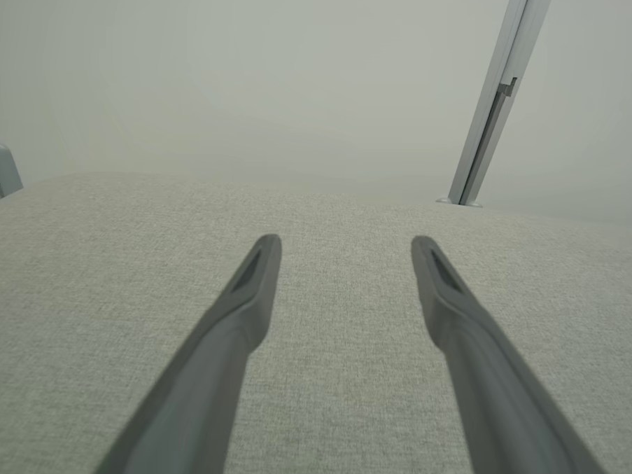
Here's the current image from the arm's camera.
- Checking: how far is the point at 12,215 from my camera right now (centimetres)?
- Depth: 35.2cm.
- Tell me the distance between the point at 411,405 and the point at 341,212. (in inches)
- Estimated: 9.0in.
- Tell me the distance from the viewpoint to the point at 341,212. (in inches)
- Depth: 15.1in.
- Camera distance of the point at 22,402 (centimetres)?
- It's roughly 19.2cm from the lens.
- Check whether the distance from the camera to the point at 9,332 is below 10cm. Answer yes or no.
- no
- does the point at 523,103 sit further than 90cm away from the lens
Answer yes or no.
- no
